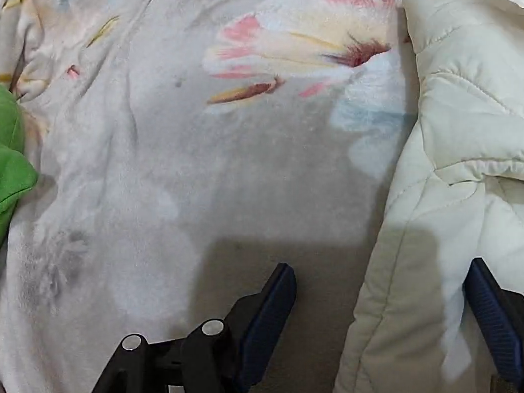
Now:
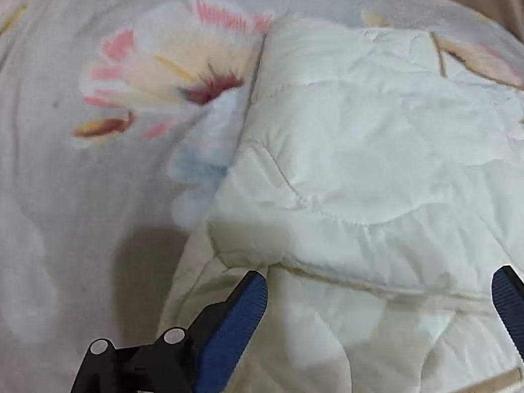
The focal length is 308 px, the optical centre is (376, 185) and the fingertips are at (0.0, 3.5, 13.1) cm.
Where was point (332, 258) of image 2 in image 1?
out of view
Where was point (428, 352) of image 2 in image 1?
out of view
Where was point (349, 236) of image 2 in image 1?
out of view
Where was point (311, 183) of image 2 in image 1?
[515, 99]
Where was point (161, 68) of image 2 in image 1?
[299, 41]
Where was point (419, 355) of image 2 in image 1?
out of view
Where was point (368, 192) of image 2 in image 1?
out of view
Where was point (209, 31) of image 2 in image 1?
[338, 8]
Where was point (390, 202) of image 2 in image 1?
out of view
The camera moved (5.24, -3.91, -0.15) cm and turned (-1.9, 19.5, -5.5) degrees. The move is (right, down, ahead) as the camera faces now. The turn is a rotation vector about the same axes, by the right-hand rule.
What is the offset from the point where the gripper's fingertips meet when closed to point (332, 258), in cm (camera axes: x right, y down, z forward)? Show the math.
In image 1: out of view, so can't triangulate
Depth by eye ≈ 13.6 cm
Right of the camera = (x - centre x) · depth / focal length = (332 - 376) · 13.6 / 308 = -1.9 cm
Down from the camera = (y - centre y) · depth / focal length = (258 - 185) · 13.6 / 308 = 3.2 cm
Offset = (right, down, depth) - fingertips = (-1.9, 3.2, 13.6) - (0.0, 3.5, 13.1) = (-1.9, -0.3, 0.5) cm
Between the fingers? maybe
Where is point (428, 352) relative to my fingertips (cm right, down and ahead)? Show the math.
In image 1: out of view, so can't triangulate
Depth by eye ≈ 14.2 cm
Right of the camera ≈ 2.7 cm
Down from the camera ≈ 8.7 cm
Offset = (right, down, depth) - fingertips = (2.7, 8.7, 14.2) - (0.0, 3.5, 13.1) = (2.7, 5.2, 1.1) cm
Between the fingers? no
